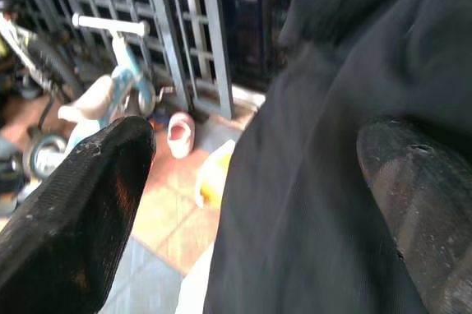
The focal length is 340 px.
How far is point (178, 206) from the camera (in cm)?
102.1
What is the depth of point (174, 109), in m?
1.278
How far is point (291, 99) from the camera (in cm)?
15.4
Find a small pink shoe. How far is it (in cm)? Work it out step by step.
Location: (181, 129)
Endpoints: (178, 158), (183, 112)
Span in pixels = √((183 - 178)² + (158 - 112)²) = 46 px
Real span ≈ 16.0 cm
Depth = focal length · real span / span in pixels = 340 · 16.0 / 46 = 118.3 cm
